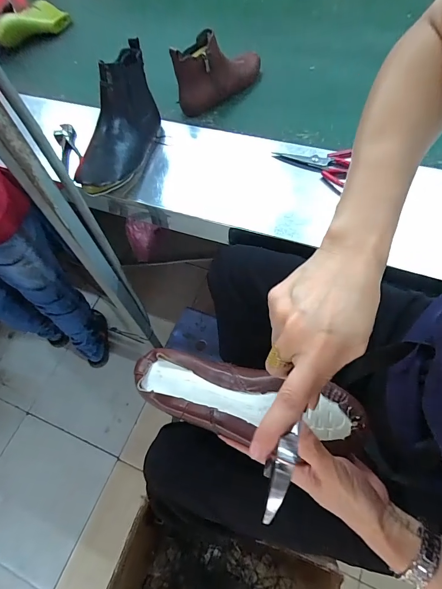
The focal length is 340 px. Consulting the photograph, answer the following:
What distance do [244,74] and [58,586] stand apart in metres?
1.511

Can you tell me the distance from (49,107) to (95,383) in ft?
3.025

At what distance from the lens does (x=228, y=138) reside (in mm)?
715

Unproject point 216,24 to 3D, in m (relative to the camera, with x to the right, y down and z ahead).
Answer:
(-0.014, -0.950, 1.192)

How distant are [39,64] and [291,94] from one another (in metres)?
0.780

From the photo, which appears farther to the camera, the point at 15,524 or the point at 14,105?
the point at 15,524

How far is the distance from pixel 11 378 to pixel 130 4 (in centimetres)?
149.6

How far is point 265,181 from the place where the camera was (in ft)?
2.347

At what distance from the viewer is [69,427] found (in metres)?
1.202

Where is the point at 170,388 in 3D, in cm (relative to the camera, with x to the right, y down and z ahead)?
(-5.1, 9.6, 34.2)

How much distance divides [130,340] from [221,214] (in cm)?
70.9

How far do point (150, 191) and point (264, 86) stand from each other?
1.427 ft

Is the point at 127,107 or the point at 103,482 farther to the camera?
the point at 103,482

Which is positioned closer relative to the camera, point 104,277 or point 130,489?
point 104,277

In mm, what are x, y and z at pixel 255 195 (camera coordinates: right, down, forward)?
(76, -219, 749)

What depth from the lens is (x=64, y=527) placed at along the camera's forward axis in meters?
1.082

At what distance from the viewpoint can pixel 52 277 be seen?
3.024ft

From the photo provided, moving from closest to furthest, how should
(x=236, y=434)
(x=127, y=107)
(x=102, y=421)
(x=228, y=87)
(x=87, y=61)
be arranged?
1. (x=236, y=434)
2. (x=127, y=107)
3. (x=228, y=87)
4. (x=87, y=61)
5. (x=102, y=421)

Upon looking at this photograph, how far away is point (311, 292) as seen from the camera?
0.243 meters

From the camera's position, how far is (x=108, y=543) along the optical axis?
42.35 inches

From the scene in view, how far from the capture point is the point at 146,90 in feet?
2.216

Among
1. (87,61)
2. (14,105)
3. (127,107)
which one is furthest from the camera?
(87,61)

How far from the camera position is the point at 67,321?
1034 mm
